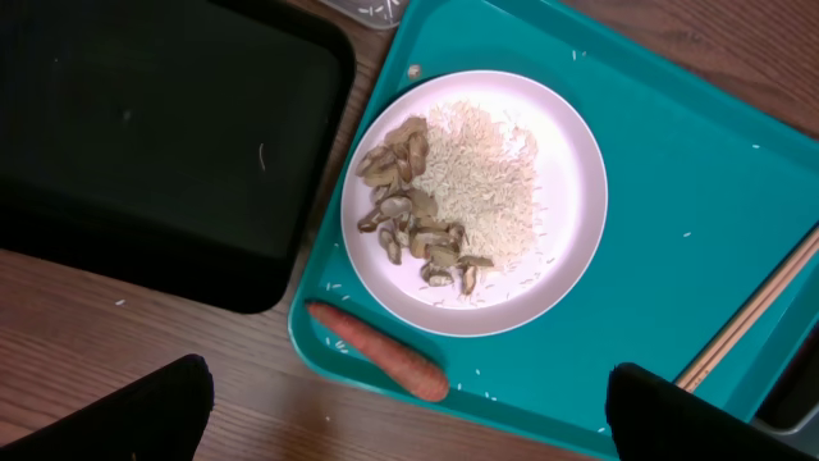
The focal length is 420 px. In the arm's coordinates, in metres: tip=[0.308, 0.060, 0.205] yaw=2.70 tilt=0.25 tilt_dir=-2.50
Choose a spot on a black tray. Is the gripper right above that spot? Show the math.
Black tray: pixel (155, 85)
Spot straight below the gripper: (375, 212)
Gap right in the image ≈ -0.139 m
Gap up in the image ≈ 0.083 m
Image right, in the arm's axes = (cos(yaw), sin(yaw)) = (cos(2.70), sin(2.70)) = (-0.904, 0.427)
Image up, in the arm's axes = (-sin(yaw), cos(yaw)) = (-0.427, -0.904)
Move = gap right · image right + gap up · image up = -0.139 · (-0.904, 0.427) + 0.083 · (-0.427, -0.904) = (0.090, -0.134) m
Goal = tip + move = (0.308, 0.060) + (0.090, -0.134) = (0.398, -0.074) m
Length of the move = √(0.090² + (-0.134)²) = 0.161 m
Lined up (within 0.02 m)? 0.161 ≥ 0.02, so no
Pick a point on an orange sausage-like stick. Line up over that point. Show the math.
Orange sausage-like stick: pixel (416, 373)
Spot straight below the gripper: (375, 212)
Gap right in the image ≈ 0.029 m
Gap up in the image ≈ -0.119 m
Image right, in the arm's axes = (cos(yaw), sin(yaw)) = (cos(2.70), sin(2.70)) = (-0.904, 0.427)
Image up, in the arm's axes = (-sin(yaw), cos(yaw)) = (-0.427, -0.904)
Move = gap right · image right + gap up · image up = 0.029 · (-0.904, 0.427) + (-0.119) · (-0.427, -0.904) = (0.025, 0.120) m
Goal = tip + move = (0.308, 0.060) + (0.025, 0.120) = (0.333, 0.180) m
Length of the move = √(0.025² + 0.120²) = 0.123 m
Already lined up (within 0.02 m)? 0.123 ≥ 0.02, so no
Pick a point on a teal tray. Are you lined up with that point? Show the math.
Teal tray: pixel (712, 168)
Spot straight below the gripper: (375, 212)
Gap right in the image ≈ 0.260 m
Gap up in the image ≈ 0.031 m
Image right, in the arm's axes = (cos(yaw), sin(yaw)) = (cos(2.70), sin(2.70)) = (-0.904, 0.427)
Image up, in the arm's axes = (-sin(yaw), cos(yaw)) = (-0.427, -0.904)
Move = gap right · image right + gap up · image up = 0.260 · (-0.904, 0.427) + 0.031 · (-0.427, -0.904) = (-0.248, 0.083) m
Goal = tip + move = (0.308, 0.060) + (-0.248, 0.083) = (0.060, 0.143) m
Length of the move = √((-0.248)² + 0.083²) = 0.262 m
Lined up (within 0.02 m)? 0.262 ≥ 0.02, so no
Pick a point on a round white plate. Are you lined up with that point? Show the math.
Round white plate: pixel (516, 295)
Spot straight below the gripper: (375, 212)
Gap right in the image ≈ 0.108 m
Gap up in the image ≈ -0.067 m
Image right, in the arm's axes = (cos(yaw), sin(yaw)) = (cos(2.70), sin(2.70)) = (-0.904, 0.427)
Image up, in the arm's axes = (-sin(yaw), cos(yaw)) = (-0.427, -0.904)
Move = gap right · image right + gap up · image up = 0.108 · (-0.904, 0.427) + (-0.067) · (-0.427, -0.904) = (-0.069, 0.107) m
Goal = tip + move = (0.308, 0.060) + (-0.069, 0.107) = (0.239, 0.167) m
Length of the move = √((-0.069)² + 0.107²) = 0.127 m
Lined up (within 0.02 m)? 0.127 ≥ 0.02, so no
